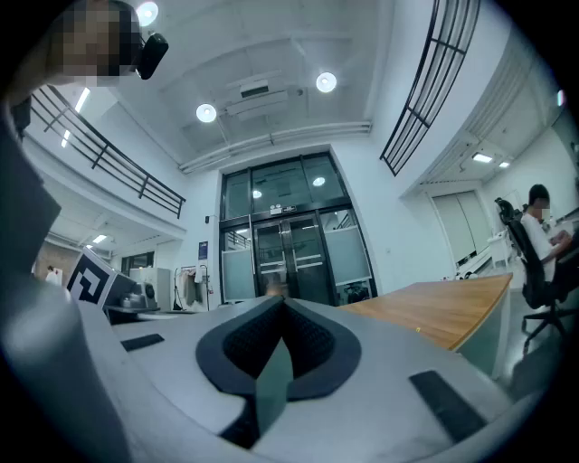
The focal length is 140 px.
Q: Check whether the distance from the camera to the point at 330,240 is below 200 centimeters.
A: Nope.
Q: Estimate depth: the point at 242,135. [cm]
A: ~385.7 centimeters.
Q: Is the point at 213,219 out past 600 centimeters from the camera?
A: Nope.
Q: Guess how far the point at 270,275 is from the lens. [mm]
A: ~2918 millimeters.
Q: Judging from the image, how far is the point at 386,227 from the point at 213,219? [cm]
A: ~408.8 centimeters.
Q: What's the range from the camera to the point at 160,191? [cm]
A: ~276.8 centimeters.
